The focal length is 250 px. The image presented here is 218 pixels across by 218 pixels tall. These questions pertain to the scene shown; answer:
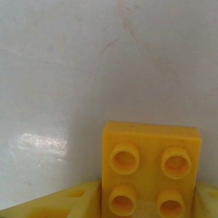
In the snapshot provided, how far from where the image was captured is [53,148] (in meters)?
0.095

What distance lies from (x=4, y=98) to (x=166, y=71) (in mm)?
58

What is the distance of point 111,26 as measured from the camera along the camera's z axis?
0.078 m

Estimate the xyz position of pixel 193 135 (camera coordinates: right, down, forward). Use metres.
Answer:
(0.027, 0.008, 0.077)

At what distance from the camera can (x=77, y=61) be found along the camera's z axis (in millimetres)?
84

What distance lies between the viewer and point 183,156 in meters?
0.073

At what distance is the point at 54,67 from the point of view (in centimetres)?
8.6

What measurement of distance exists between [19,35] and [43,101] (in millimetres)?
23

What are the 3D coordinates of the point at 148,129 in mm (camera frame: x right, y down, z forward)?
(13, 7, 80)

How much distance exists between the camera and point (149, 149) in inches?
3.05

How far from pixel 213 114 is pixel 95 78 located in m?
0.042

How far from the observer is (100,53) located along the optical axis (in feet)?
0.267

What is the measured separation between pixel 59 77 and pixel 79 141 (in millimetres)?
24

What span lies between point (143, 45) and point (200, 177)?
52mm

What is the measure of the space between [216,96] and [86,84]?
0.044 metres

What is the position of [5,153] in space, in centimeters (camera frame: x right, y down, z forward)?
(-3.9, 1.7, 9.9)

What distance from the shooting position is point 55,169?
0.098 meters

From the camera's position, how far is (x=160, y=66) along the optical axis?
0.259ft
